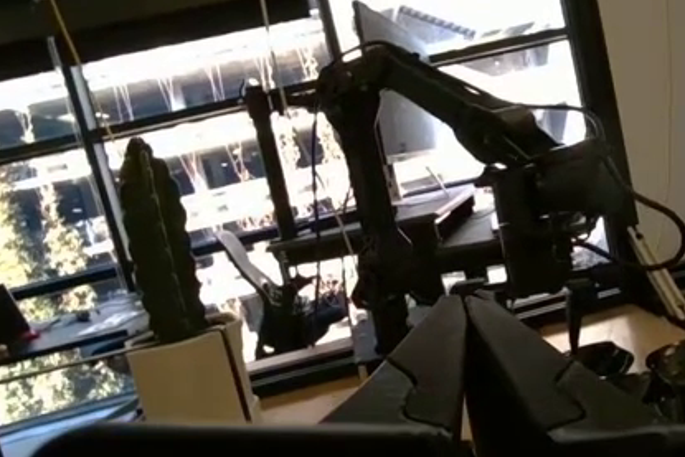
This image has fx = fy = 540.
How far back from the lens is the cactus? About 58.0 cm
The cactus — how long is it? About 22.9 cm
